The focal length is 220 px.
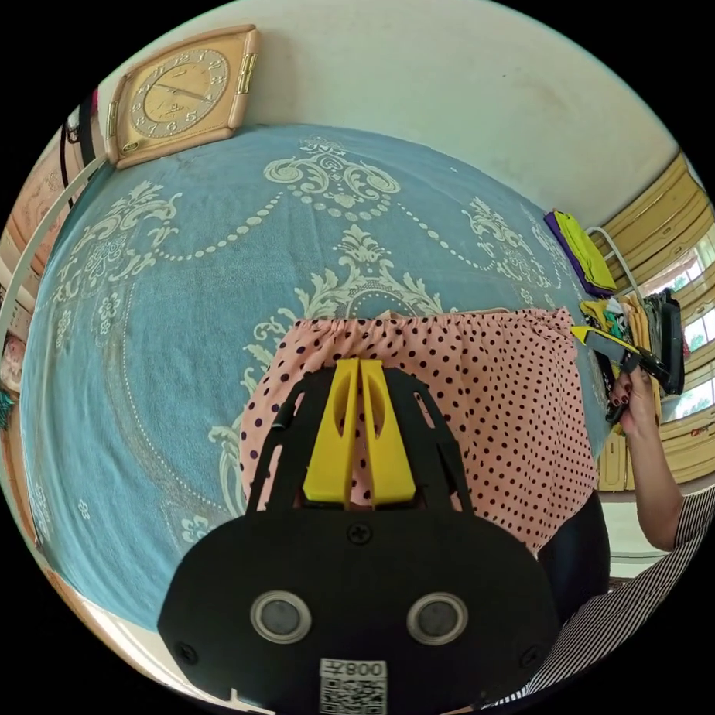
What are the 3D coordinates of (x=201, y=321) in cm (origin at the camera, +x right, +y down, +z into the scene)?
(-12.5, -3.0, 14.7)

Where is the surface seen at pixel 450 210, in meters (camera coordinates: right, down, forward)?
(0.153, -0.245, 0.295)

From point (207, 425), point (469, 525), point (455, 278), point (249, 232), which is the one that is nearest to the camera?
point (469, 525)

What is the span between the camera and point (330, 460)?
2.72 inches

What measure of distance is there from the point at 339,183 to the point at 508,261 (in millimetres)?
299

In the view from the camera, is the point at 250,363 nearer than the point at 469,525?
No

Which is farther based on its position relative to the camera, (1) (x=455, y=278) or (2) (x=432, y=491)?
(1) (x=455, y=278)

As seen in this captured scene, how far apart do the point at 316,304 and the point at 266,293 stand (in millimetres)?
43

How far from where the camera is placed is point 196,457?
11.5 centimetres

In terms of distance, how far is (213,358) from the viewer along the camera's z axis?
0.141 meters

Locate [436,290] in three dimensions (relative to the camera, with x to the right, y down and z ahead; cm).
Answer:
(8.5, -7.3, 22.1)

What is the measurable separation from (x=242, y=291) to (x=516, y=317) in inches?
12.42

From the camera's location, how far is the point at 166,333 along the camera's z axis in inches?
5.33

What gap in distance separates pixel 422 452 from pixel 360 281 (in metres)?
0.166

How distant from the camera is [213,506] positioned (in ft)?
0.349

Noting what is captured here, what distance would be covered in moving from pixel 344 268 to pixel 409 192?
0.707 ft

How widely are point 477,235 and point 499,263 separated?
5.9 cm

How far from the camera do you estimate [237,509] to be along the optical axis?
11.1cm

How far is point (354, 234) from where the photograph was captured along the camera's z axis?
8.52 inches

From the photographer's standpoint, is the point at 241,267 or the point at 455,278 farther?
the point at 455,278

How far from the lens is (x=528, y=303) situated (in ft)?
0.902

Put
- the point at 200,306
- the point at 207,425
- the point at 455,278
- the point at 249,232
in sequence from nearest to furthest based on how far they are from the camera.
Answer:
the point at 207,425
the point at 200,306
the point at 249,232
the point at 455,278

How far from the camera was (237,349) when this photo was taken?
0.487 feet
